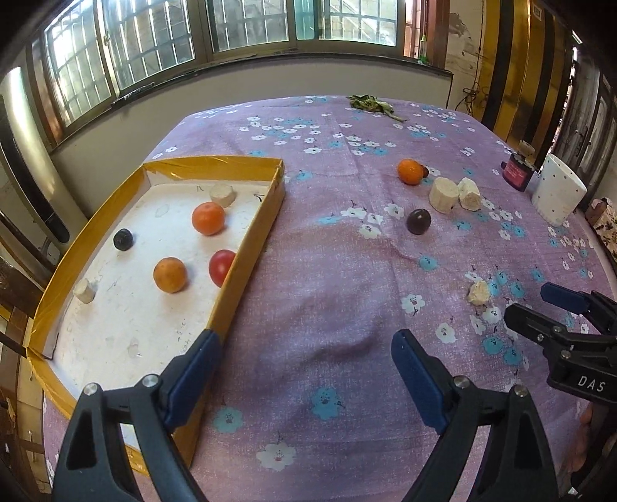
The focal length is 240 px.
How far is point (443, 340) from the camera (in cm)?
16.1
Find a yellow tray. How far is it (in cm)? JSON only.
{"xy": [247, 247], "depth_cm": 18.3}
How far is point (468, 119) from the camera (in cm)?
49.2
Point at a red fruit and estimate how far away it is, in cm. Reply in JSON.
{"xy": [222, 267], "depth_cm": 18.2}
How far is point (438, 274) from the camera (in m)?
0.197
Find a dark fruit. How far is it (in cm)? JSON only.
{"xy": [122, 239], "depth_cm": 21.7}
